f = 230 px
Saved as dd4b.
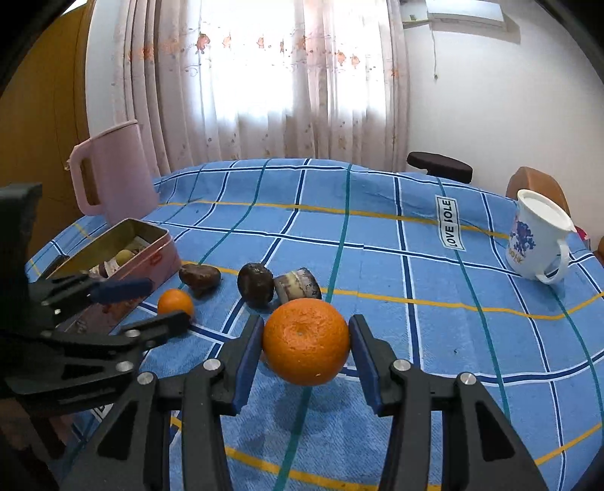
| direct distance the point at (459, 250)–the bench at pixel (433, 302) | 119 millimeters |
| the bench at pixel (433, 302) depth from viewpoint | 191 millimeters |
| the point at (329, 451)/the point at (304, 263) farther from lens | the point at (304, 263) |
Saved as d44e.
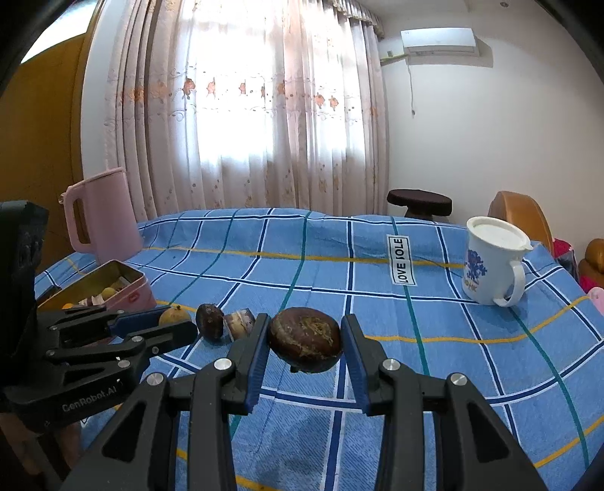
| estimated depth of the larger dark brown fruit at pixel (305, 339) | 101 millimeters |
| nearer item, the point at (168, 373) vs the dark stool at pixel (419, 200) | the point at (168, 373) |
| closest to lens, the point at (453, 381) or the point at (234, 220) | the point at (453, 381) |
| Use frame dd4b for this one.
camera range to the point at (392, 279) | 221 millimeters |
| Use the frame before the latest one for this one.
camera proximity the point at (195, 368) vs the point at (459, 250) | the point at (195, 368) |
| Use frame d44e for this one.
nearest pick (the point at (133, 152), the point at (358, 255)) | the point at (358, 255) |
